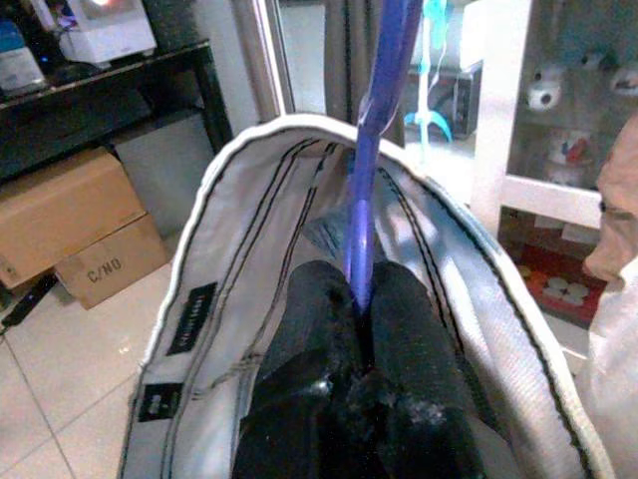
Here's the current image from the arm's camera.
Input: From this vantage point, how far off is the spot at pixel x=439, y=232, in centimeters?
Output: 10.3 centimeters
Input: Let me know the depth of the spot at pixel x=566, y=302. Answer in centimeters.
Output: 86.1 centimeters
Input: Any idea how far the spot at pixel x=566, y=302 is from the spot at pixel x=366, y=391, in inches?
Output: 37.9 inches
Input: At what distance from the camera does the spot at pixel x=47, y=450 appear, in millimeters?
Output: 943 millimeters
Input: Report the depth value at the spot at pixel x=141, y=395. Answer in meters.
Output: 0.164 meters
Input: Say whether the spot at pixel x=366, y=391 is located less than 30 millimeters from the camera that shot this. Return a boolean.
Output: False
